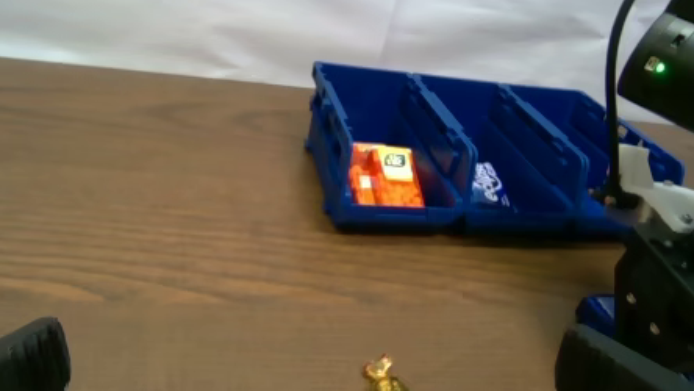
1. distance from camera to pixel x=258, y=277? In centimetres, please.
34.1 cm
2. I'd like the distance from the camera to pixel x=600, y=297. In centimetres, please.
37.2 cm
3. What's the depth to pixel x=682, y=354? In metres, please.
0.275 m
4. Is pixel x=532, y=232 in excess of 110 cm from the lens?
No
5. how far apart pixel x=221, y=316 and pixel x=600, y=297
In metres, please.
0.260 m
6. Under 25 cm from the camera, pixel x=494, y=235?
No
